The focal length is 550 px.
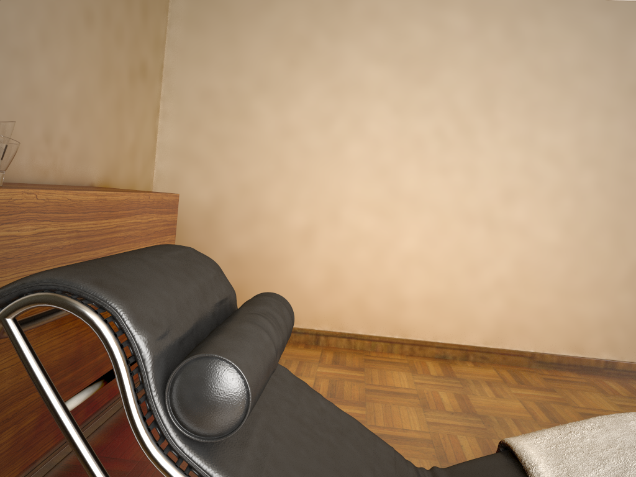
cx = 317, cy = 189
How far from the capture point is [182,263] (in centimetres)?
117

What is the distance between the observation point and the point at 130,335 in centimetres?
81

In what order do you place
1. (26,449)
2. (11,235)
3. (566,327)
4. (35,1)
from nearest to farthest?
(11,235) → (26,449) → (35,1) → (566,327)

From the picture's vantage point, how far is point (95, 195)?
1.88 m

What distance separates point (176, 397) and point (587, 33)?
136 inches

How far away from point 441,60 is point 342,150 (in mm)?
845

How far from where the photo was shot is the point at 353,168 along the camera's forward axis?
137 inches

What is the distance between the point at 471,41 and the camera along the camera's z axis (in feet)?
11.3

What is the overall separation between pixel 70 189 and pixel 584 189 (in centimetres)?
292

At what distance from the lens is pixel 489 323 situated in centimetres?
342

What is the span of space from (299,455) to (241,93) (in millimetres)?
2824

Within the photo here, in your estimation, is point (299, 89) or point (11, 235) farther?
point (299, 89)

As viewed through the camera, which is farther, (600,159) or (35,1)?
(600,159)

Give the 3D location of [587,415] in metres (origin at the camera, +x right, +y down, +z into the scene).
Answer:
(1.31, 1.09, 2.65)

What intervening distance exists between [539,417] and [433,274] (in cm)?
107

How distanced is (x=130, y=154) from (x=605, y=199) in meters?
2.88

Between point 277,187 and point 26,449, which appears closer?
point 26,449

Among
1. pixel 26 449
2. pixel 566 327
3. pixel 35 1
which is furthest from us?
pixel 566 327

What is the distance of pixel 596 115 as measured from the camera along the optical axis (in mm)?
3395

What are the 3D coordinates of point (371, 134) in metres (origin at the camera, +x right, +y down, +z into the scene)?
(0.34, -0.35, 3.49)

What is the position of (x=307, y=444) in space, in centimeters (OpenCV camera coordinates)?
(-2, 49, 105)

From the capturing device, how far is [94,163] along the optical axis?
2762 mm

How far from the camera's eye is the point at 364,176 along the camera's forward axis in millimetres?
3487
